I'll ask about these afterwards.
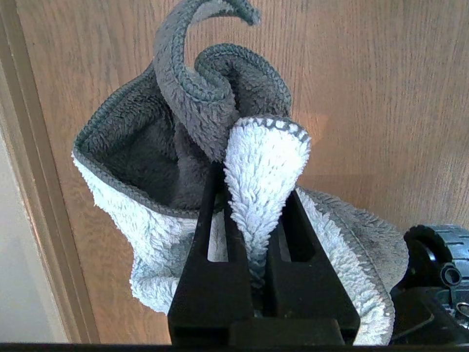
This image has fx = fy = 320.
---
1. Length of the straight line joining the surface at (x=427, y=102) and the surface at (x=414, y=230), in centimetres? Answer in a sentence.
The 3D distance between the surface at (x=427, y=102) and the surface at (x=414, y=230) comes to 20.2 centimetres.
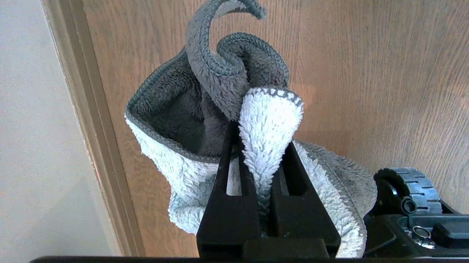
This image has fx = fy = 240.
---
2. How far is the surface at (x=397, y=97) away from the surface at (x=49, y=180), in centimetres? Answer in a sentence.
The distance from the surface at (x=397, y=97) to the surface at (x=49, y=180) is 67.8 centimetres.
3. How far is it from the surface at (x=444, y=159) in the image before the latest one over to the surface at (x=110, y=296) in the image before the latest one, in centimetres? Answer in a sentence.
The surface at (x=444, y=159) in the image before the latest one and the surface at (x=110, y=296) in the image before the latest one sit about 65.5 centimetres from each other.
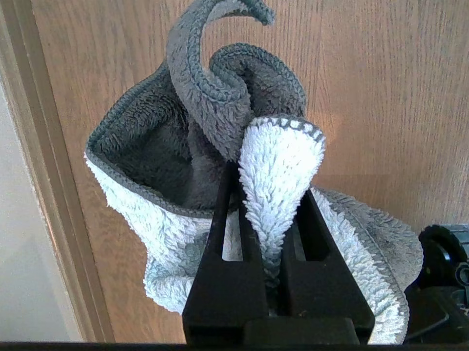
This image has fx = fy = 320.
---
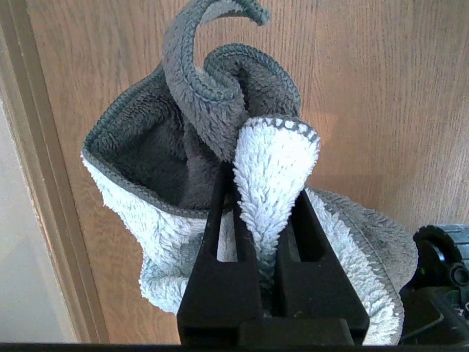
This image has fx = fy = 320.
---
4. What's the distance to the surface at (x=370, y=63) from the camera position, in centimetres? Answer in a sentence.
Relative to the camera, the surface at (x=370, y=63) sits at a depth of 44.1 centimetres.
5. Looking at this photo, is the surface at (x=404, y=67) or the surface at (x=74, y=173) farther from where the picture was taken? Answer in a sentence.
Between the surface at (x=74, y=173) and the surface at (x=404, y=67), the one that lies farther from the camera is the surface at (x=74, y=173).
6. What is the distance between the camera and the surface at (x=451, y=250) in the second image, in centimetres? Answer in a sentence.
The surface at (x=451, y=250) in the second image has a depth from the camera of 33.2 centimetres.
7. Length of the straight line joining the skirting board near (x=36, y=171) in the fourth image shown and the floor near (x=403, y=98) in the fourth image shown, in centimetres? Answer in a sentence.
The floor near (x=403, y=98) in the fourth image shown lies at a distance from the skirting board near (x=36, y=171) in the fourth image shown of about 55.8 centimetres.
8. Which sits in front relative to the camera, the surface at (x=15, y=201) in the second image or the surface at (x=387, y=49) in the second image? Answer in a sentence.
Of the two, the surface at (x=15, y=201) in the second image and the surface at (x=387, y=49) in the second image, the one nearest the camera is the surface at (x=15, y=201) in the second image.
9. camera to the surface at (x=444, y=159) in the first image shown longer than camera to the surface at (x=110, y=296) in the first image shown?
no
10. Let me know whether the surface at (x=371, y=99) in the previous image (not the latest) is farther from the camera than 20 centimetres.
yes
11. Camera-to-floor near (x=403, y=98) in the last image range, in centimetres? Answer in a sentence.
Measured from the camera, the floor near (x=403, y=98) in the last image is 46.1 centimetres away.
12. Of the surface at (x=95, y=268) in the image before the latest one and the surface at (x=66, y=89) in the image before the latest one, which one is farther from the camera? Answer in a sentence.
Between the surface at (x=66, y=89) in the image before the latest one and the surface at (x=95, y=268) in the image before the latest one, the greater distance from the camera belongs to the surface at (x=95, y=268) in the image before the latest one.
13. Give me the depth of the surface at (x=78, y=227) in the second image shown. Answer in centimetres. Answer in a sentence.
The range from the camera to the surface at (x=78, y=227) in the second image shown is 50.0 centimetres.
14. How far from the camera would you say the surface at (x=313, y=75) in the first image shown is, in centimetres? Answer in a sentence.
The surface at (x=313, y=75) in the first image shown is at a depth of 45.2 centimetres.
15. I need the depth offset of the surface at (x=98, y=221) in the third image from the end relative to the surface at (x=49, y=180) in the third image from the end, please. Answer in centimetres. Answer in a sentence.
The surface at (x=98, y=221) in the third image from the end is farther from the camera than the surface at (x=49, y=180) in the third image from the end by 13.6 centimetres.
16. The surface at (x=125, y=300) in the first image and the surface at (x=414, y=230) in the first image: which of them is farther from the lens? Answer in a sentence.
Ranking the surface at (x=125, y=300) in the first image and the surface at (x=414, y=230) in the first image by depth, the farther comes out as the surface at (x=125, y=300) in the first image.
